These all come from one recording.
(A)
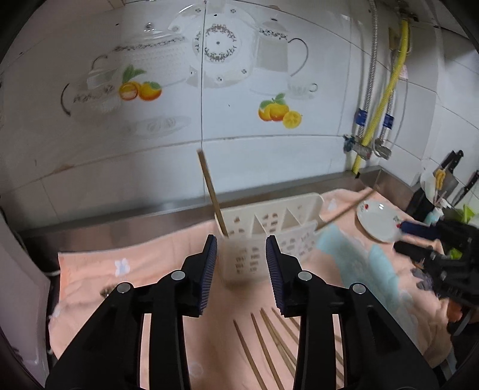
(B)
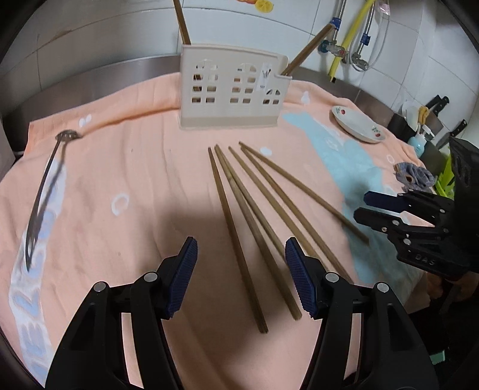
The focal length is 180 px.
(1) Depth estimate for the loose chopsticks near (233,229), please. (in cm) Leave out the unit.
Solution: 18.2
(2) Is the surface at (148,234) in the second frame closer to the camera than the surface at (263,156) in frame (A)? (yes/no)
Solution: yes
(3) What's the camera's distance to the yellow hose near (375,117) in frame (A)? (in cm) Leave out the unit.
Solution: 37.4
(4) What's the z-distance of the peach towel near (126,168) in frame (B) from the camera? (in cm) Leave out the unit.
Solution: 20.7
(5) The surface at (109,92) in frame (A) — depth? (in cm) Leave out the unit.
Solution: 18.4
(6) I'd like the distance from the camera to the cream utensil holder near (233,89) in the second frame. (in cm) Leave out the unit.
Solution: 25.6
